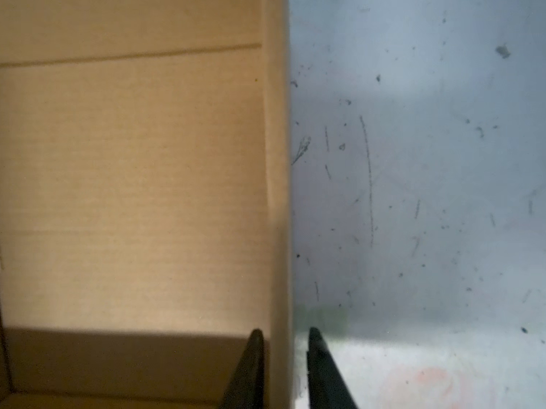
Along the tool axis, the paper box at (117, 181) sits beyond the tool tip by 0.040 meters.
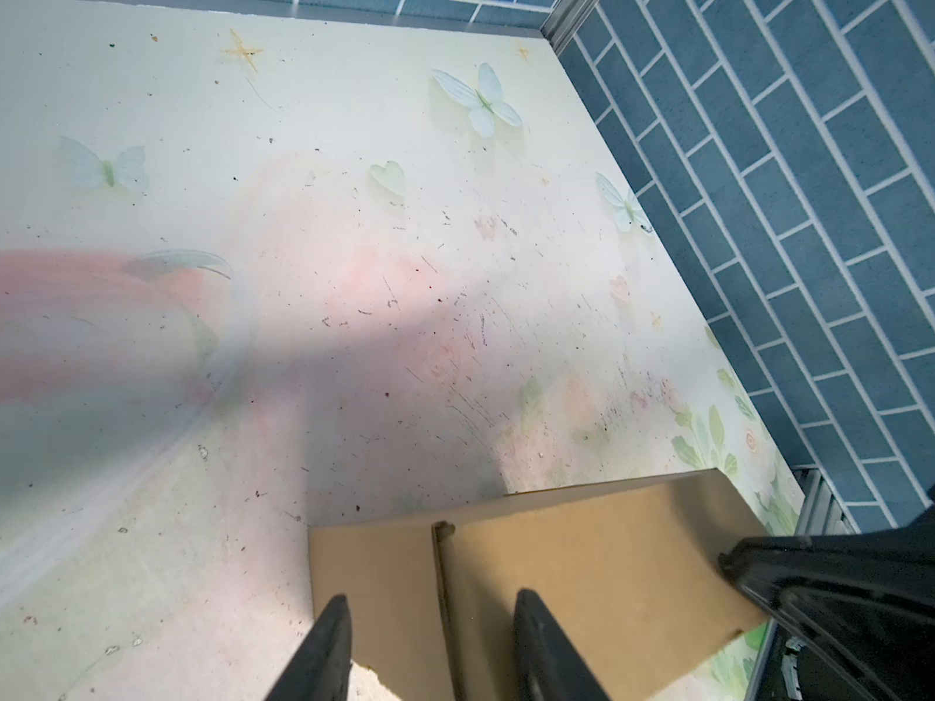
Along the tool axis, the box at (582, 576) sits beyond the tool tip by 0.015 meters.
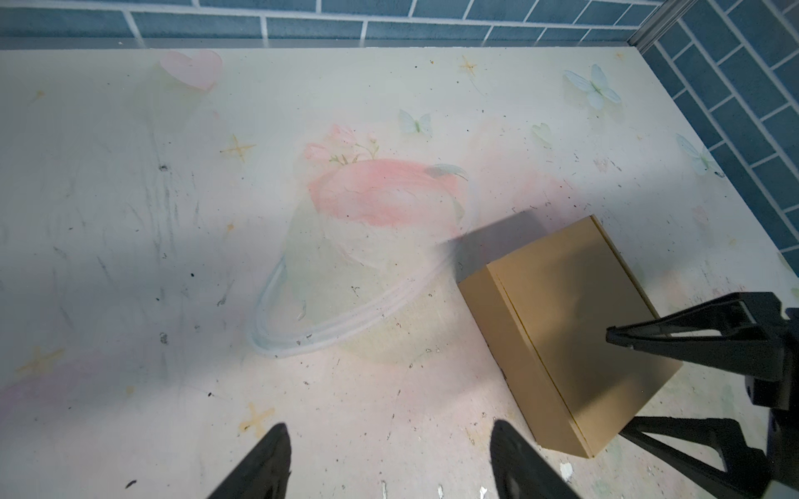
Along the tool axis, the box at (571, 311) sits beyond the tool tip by 0.129 meters.
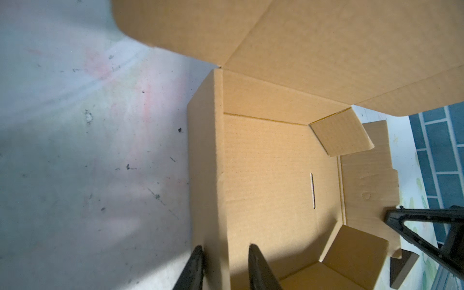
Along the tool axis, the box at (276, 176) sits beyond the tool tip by 0.077 meters.
